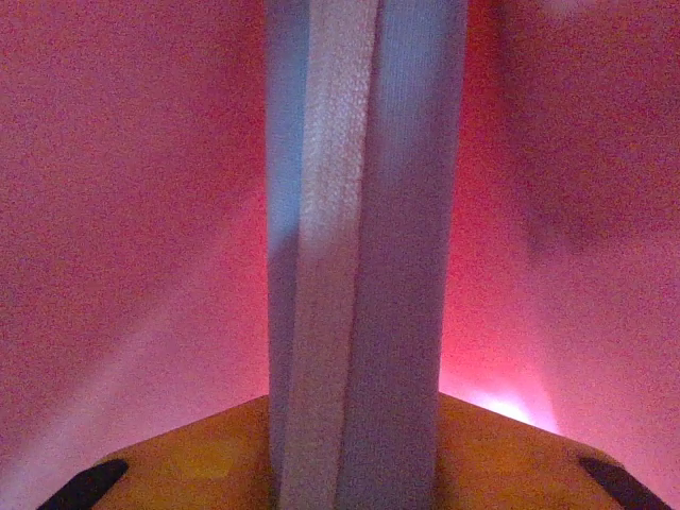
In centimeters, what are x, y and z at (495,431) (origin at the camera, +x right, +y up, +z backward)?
(2.6, -2.9, -7.1)

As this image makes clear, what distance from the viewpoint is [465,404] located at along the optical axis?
0.266 ft

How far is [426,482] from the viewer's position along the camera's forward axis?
2.52 inches

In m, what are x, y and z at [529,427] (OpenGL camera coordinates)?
(0.033, -0.029, -0.071)

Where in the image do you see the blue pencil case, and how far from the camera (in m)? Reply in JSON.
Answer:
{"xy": [361, 213], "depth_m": 0.056}

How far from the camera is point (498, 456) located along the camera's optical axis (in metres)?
0.064

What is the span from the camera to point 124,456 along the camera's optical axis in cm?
6.5

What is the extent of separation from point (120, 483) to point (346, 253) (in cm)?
4.5

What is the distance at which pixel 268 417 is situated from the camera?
7.8 cm

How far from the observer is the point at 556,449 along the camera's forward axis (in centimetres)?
6.4

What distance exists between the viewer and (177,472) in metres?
0.061

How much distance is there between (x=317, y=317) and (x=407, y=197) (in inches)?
0.81

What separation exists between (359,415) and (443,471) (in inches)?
0.70

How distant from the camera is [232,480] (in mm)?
58
